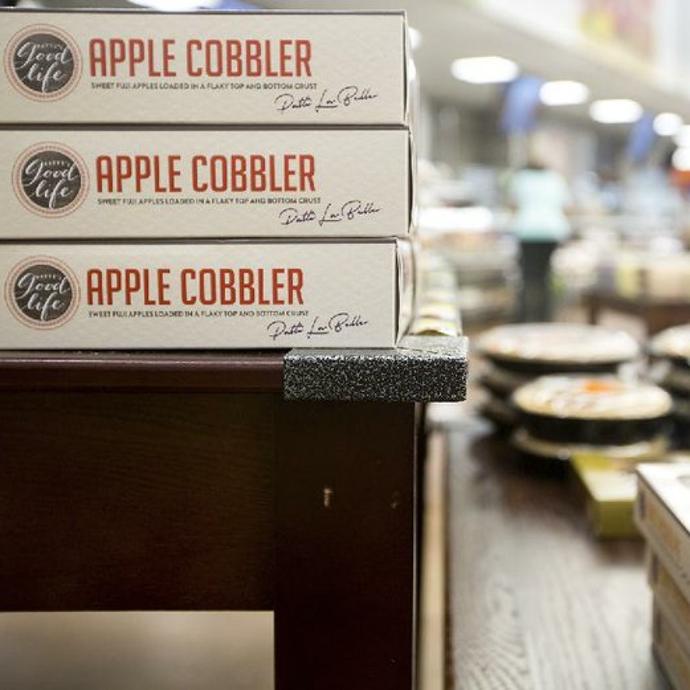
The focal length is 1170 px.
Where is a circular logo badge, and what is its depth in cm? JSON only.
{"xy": [43, 62], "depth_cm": 61.5}
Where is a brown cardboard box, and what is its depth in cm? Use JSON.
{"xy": [183, 295], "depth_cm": 62.1}
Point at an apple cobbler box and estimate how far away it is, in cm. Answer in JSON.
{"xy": [182, 66], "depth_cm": 61.6}
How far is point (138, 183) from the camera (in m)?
0.619
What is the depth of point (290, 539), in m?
0.624
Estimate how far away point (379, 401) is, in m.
0.619
